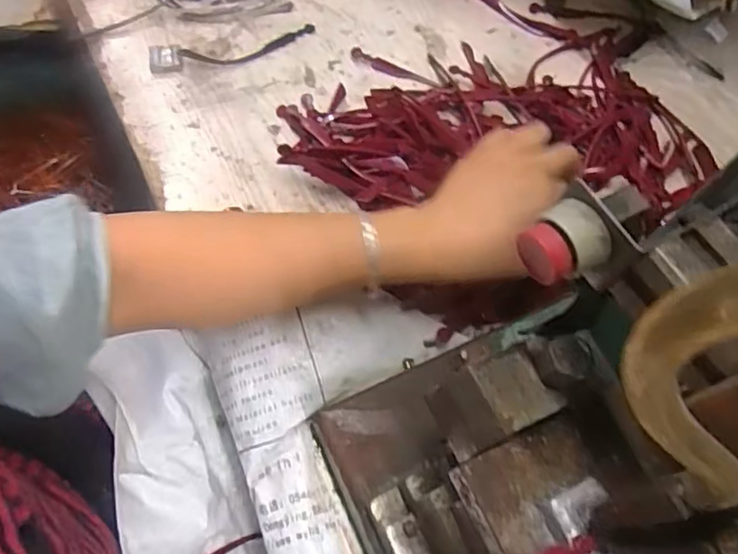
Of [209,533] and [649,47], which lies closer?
[209,533]

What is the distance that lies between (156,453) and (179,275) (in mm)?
167

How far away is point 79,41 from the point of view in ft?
3.091

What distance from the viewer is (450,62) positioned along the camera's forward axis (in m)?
0.603

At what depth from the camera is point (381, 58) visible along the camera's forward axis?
58.5 centimetres

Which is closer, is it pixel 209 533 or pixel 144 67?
pixel 209 533

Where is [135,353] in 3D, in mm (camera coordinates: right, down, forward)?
(-185, 59, 474)

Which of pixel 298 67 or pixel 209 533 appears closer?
pixel 209 533

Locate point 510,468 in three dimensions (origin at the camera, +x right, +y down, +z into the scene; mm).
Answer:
(55, 75, 252)

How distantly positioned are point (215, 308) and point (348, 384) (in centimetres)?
11.6

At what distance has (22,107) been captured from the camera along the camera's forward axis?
3.310ft

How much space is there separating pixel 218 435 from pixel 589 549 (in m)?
0.354

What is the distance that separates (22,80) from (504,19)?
82.9 cm

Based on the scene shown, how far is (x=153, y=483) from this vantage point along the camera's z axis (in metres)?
0.441

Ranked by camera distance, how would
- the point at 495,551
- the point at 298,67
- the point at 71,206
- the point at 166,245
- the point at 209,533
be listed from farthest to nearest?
the point at 298,67
the point at 209,533
the point at 166,245
the point at 71,206
the point at 495,551

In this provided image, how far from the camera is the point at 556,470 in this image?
0.257m

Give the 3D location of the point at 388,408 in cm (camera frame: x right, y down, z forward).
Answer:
(1.2, 8.4, 40.7)

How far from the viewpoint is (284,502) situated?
0.411 meters

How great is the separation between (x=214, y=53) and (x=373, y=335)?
0.323m

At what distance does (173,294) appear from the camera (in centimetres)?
36.9

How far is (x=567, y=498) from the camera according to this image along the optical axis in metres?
0.241

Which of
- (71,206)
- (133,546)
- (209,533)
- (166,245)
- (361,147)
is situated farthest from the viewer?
(361,147)

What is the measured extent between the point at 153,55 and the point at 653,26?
20.65 inches
